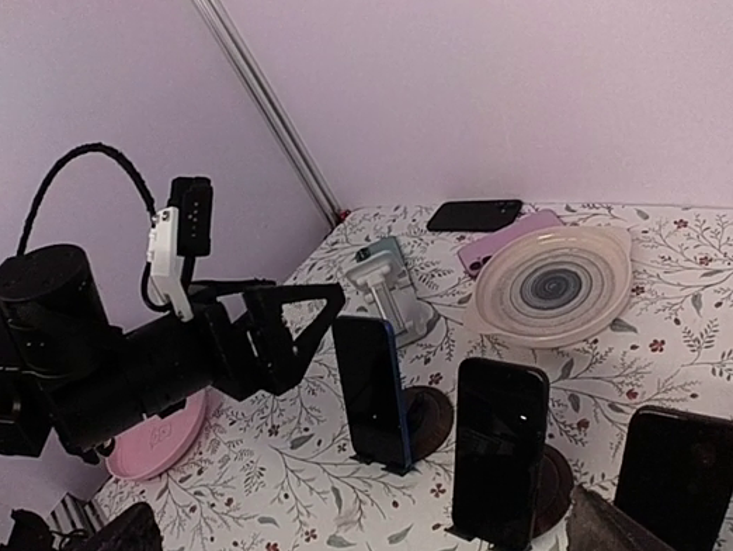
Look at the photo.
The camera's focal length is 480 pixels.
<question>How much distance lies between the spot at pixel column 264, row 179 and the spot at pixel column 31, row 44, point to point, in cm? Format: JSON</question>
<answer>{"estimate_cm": 48.8}</answer>
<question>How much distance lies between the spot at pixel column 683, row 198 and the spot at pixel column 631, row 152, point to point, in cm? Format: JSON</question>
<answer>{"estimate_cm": 9.1}</answer>
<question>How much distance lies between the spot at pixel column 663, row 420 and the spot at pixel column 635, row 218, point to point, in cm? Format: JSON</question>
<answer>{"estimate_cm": 39.9}</answer>
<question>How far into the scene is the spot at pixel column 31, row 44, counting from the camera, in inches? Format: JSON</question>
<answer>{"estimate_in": 21.4}</answer>
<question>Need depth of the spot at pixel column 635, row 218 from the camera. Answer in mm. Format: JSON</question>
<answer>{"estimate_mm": 542}</answer>
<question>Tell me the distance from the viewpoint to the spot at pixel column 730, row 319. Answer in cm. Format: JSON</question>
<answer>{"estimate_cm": 36.9}</answer>
